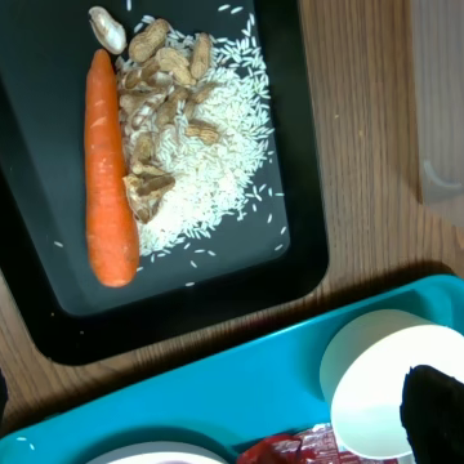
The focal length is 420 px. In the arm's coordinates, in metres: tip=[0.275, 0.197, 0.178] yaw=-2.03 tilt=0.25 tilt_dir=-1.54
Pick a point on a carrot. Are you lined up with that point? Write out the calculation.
Carrot: pixel (110, 219)
Where the gripper would land: (143, 200)
Offset right in the picture ~ -0.020 m
Offset up in the picture ~ -0.011 m
Picture right, in the arm's axes = (cos(yaw), sin(yaw)) = (cos(-2.03), sin(-2.03)) = (-0.443, -0.896)
Picture up, in the arm's axes = (-sin(yaw), cos(yaw)) = (0.896, -0.443)
Move = offset right * picture right + offset up * picture up = -0.020 * (-0.443, -0.896) + (-0.011) * (0.896, -0.443) = (-0.001, 0.023) m
New position = tip + move = (0.275, 0.197) + (-0.001, 0.023) = (0.274, 0.220) m
Length of the move = sqrt((-0.001)**2 + 0.023**2) = 0.023 m
Lined up (within 0.02 m)? 0.023 >= 0.02, so no
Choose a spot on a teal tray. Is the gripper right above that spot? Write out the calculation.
Teal tray: pixel (239, 397)
Where the gripper would land: (143, 200)
Offset right in the picture ~ 0.073 m
Offset up in the picture ~ -0.177 m
Picture right, in the arm's axes = (cos(yaw), sin(yaw)) = (cos(-2.03), sin(-2.03)) = (-0.443, -0.896)
Picture up, in the arm's axes = (-sin(yaw), cos(yaw)) = (0.896, -0.443)
Move = offset right * picture right + offset up * picture up = 0.073 * (-0.443, -0.896) + (-0.177) * (0.896, -0.443) = (-0.191, 0.013) m
New position = tip + move = (0.275, 0.197) + (-0.191, 0.013) = (0.084, 0.210) m
Length of the move = sqrt((-0.191)**2 + 0.013**2) = 0.191 m
Lined up (within 0.02 m)? 0.191 >= 0.02, so no
